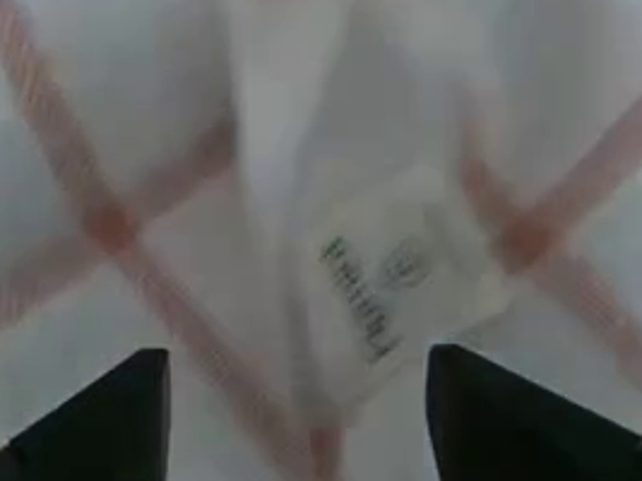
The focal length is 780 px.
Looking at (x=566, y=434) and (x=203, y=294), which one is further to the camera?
(x=203, y=294)

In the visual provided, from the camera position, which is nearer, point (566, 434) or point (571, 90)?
point (566, 434)

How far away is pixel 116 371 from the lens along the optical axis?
0.093 m

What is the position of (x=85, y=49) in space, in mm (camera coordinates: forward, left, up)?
(114, 36, 29)

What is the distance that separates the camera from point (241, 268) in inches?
4.70

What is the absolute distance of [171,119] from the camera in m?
0.119

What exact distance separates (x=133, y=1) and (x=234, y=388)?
61 mm

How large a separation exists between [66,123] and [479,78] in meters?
0.063

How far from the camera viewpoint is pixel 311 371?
119 mm

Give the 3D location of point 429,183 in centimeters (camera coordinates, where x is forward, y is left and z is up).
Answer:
(12.0, -1.6, 0.8)

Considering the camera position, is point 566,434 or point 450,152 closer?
point 566,434

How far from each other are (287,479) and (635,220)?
0.065 metres

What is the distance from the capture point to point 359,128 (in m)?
0.118

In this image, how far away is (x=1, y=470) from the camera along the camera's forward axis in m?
0.065

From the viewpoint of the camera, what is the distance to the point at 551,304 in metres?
0.122

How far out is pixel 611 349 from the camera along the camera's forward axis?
4.79 inches

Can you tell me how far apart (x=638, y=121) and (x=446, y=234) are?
3.2cm
